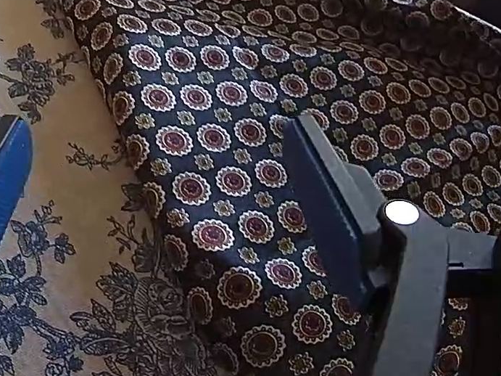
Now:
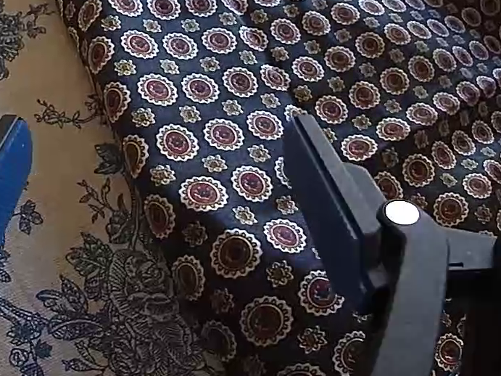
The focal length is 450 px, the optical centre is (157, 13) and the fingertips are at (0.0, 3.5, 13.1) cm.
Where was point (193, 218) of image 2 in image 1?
[204, 256]
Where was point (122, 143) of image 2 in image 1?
[143, 188]
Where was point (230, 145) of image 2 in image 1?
[238, 191]
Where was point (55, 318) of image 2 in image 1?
[86, 336]
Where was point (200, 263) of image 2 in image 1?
[209, 294]
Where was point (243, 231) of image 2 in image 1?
[247, 268]
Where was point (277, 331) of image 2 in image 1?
[271, 356]
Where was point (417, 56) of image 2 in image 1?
[414, 114]
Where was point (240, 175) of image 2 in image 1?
[246, 219]
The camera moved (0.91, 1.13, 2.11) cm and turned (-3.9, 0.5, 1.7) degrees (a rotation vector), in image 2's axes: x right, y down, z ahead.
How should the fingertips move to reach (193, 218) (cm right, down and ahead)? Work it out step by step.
Match in image 1: (204, 256)
Lens distortion: too large to triangulate
Depth: about 12.8 cm
Right of the camera: about 1.1 cm
Down from the camera: about 6.3 cm
Offset = (right, down, depth) - fingertips = (1.1, 6.3, 12.8) - (0.0, 3.5, 13.1) = (1.1, 2.8, -0.3) cm
Between the fingers? no
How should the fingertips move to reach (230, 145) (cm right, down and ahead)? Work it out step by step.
Match in image 1: (238, 191)
Lens distortion: too large to triangulate
Depth: about 15.7 cm
Right of the camera: about 2.7 cm
Down from the camera: about 4.8 cm
Offset = (right, down, depth) - fingertips = (2.7, 4.8, 15.7) - (0.0, 3.5, 13.1) = (2.7, 1.3, 2.6) cm
Between the fingers? no
